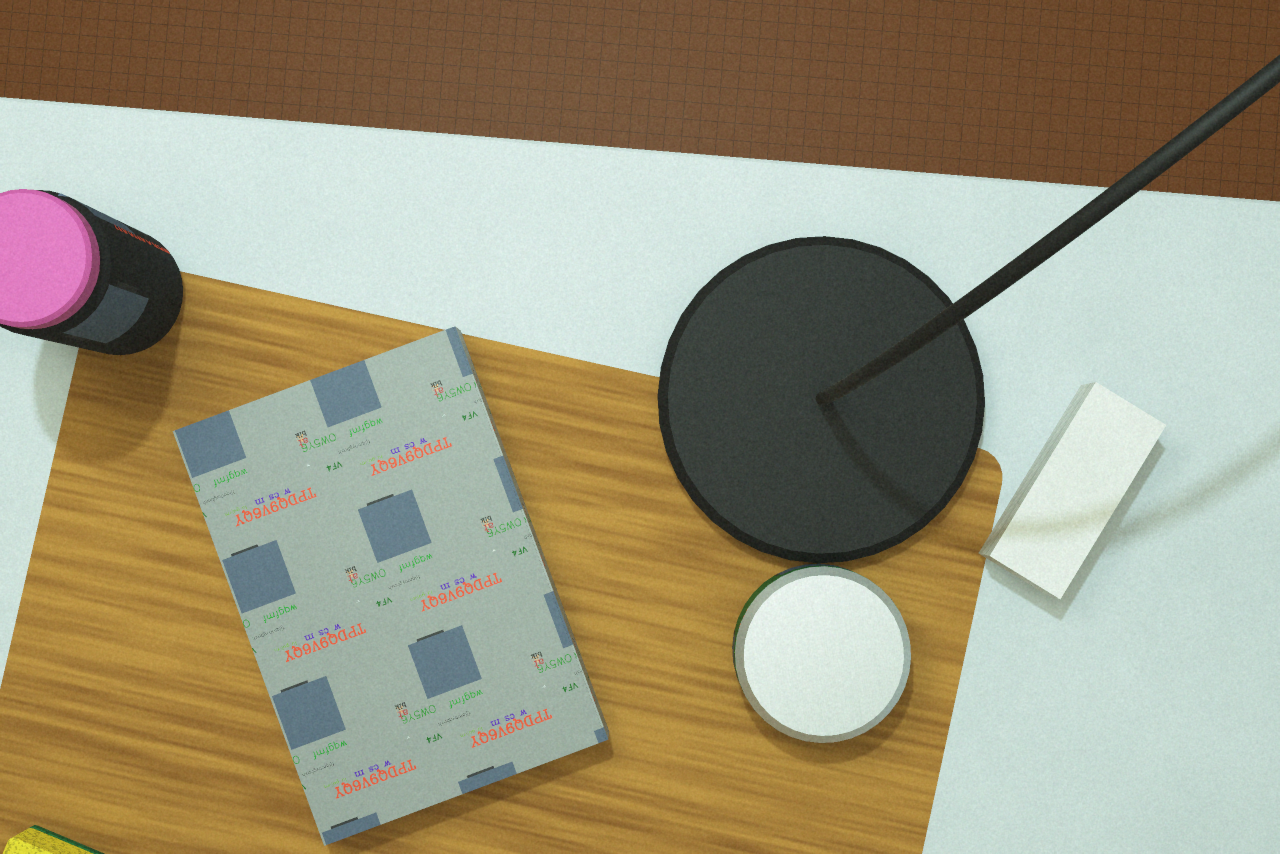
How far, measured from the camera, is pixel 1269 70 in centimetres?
56.4

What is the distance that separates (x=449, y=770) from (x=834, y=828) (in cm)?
19.4

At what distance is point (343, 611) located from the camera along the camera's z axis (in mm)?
858

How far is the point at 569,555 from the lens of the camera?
34.86 inches

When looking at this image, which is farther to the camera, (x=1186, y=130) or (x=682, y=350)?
(x=682, y=350)

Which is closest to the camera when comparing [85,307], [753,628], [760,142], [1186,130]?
[1186,130]

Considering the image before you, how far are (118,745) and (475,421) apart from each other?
24.4 centimetres

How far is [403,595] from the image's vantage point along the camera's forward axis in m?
0.858

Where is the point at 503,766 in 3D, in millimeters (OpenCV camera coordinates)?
(-66, 165, 856)

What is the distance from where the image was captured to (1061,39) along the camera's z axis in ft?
5.571

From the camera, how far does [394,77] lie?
1.699m

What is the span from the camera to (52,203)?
29.32 inches

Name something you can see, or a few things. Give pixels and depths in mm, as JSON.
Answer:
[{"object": "jar", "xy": [82, 276], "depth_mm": 744}, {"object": "book", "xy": [391, 585], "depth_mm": 859}]

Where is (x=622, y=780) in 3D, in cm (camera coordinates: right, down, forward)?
(-0.9, 17.7, 88.2)

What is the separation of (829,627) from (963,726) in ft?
0.311

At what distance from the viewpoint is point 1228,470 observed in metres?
0.886

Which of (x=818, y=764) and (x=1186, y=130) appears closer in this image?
(x=1186, y=130)

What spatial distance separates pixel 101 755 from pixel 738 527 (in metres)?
0.338
